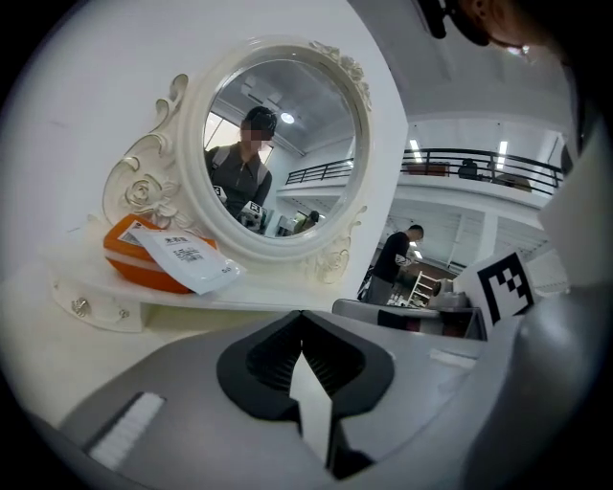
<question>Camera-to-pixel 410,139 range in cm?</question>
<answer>The distance between the camera and pixel 410,139 comes out to 322.3 centimetres.</answer>
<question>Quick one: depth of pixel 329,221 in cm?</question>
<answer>Pixel 329,221 lies at roughly 43.1 centimetres from the camera.</answer>
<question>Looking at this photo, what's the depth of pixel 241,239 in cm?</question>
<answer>Pixel 241,239 lies at roughly 27.7 centimetres from the camera.</answer>
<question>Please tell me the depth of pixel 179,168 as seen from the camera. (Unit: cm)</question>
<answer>Pixel 179,168 is at a depth of 18.2 centimetres.</answer>
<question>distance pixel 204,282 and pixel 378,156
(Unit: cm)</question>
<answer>Pixel 204,282 and pixel 378,156 sit about 68.4 centimetres from each other.</answer>
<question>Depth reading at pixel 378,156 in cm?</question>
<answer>The distance between the camera and pixel 378,156 comes out to 50.3 centimetres.</answer>
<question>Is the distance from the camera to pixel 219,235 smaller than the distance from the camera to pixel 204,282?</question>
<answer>no</answer>
